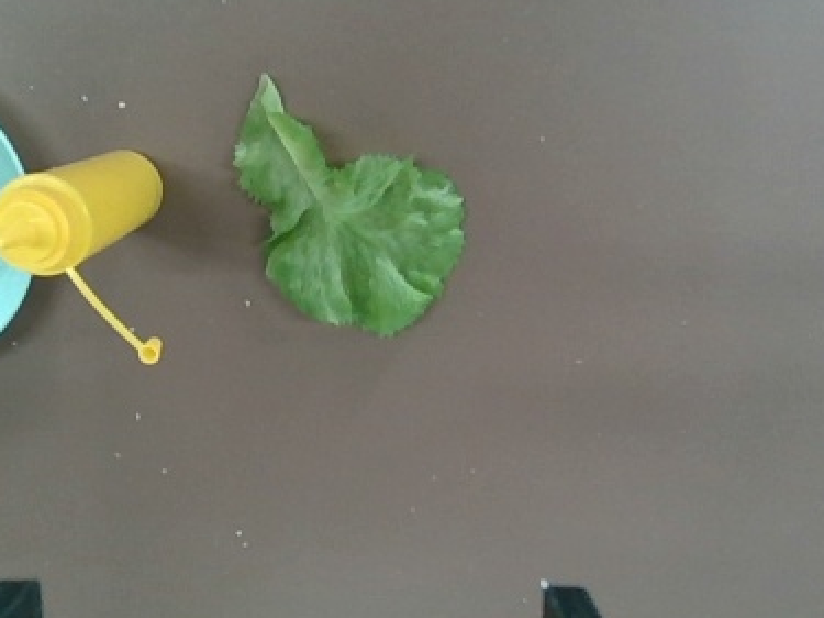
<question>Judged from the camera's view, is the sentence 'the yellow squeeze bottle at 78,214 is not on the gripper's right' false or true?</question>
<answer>True.</answer>
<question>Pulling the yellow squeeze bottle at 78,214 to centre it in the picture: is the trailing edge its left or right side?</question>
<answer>Left.</answer>
